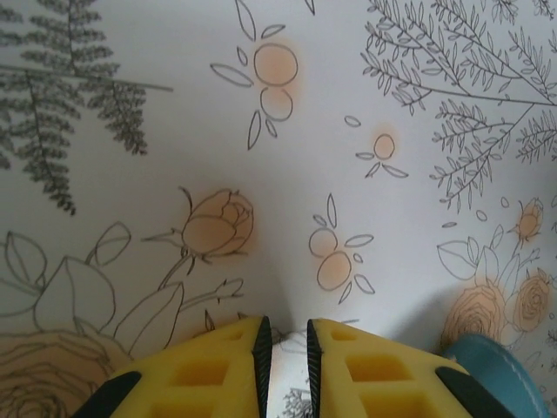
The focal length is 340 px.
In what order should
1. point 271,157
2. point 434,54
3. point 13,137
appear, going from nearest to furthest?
1. point 13,137
2. point 271,157
3. point 434,54

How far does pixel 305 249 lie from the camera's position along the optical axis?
9.8 cm

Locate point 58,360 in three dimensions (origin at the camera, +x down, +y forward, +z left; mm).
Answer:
(33, 73, 49)

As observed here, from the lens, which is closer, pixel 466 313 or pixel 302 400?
pixel 302 400

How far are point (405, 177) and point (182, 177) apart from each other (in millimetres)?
73

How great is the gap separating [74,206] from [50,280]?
0.016 metres

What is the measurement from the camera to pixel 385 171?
0.359 ft

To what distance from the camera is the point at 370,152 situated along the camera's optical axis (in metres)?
0.106

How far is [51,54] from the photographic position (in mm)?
68

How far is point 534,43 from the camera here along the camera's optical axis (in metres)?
0.139

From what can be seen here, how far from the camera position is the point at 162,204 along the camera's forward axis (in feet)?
0.262

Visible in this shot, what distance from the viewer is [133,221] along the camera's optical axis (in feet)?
0.254

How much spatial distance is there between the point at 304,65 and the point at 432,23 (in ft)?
0.177

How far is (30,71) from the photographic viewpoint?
0.067 m

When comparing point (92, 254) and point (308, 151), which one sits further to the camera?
point (308, 151)

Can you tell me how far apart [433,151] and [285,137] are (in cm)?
5.8

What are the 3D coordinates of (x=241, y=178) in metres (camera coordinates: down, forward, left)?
(-0.008, 0.088, 0.010)

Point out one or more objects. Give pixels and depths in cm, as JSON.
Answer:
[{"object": "holder", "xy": [500, 375], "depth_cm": 10.7}]
